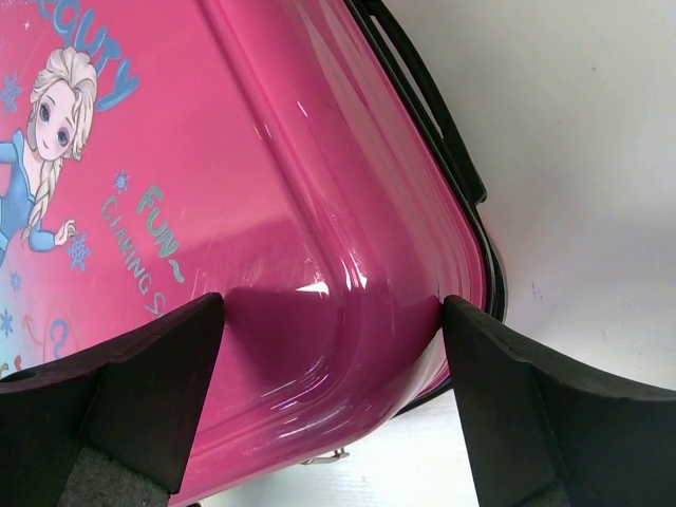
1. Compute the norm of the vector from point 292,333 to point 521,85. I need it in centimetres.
They're about 29.1 centimetres apart.
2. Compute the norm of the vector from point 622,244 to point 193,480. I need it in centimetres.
They're about 30.5 centimetres apart.
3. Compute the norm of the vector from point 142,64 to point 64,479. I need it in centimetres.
They're about 15.1 centimetres apart.
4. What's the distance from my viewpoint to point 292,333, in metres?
It's roughly 0.134 metres from the lens.
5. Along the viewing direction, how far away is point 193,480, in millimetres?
The depth is 152 millimetres.
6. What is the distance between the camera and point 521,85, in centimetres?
32.4 centimetres.
